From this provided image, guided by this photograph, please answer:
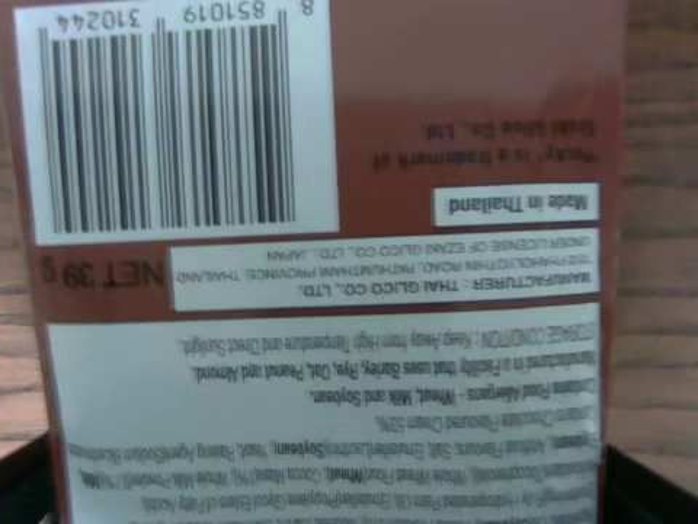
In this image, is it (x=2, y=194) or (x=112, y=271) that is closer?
(x=112, y=271)

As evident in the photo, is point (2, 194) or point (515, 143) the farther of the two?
point (2, 194)

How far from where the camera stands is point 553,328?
0.060 metres

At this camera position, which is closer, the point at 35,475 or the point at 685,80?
the point at 35,475

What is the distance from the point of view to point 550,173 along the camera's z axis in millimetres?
58

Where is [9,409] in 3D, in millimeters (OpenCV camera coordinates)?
(-78, 34, 103)

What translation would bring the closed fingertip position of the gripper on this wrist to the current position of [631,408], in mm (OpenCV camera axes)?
(71, -1, 16)

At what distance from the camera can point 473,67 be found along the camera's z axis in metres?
0.057

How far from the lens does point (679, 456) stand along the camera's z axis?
117mm

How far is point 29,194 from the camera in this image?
56 millimetres

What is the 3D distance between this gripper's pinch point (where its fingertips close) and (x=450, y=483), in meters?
0.040

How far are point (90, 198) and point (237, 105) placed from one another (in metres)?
0.021

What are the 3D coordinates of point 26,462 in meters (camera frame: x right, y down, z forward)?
(-0.047, 0.029, 0.064)

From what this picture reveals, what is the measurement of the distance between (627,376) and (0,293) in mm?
135

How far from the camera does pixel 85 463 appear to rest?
0.194 ft

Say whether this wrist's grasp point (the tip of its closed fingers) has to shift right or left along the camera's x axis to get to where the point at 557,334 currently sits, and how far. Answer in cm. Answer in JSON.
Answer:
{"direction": "right", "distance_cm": 3.3}

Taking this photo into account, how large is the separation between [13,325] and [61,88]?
0.209 feet

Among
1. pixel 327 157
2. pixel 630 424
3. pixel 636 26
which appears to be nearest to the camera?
pixel 327 157

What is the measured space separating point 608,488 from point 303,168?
60mm

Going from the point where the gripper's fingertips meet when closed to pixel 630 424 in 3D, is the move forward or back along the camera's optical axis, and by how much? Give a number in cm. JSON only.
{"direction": "forward", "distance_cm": 1.8}

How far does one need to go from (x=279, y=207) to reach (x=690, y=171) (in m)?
0.079

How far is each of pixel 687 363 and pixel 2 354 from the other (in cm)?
14.9

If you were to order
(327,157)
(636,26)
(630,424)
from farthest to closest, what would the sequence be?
(630,424) → (636,26) → (327,157)

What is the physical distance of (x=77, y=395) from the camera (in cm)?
5.8

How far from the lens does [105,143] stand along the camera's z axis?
5.6cm

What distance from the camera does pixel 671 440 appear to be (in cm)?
11.5

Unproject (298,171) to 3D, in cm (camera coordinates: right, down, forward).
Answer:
(-0.6, -1.1, 5.7)
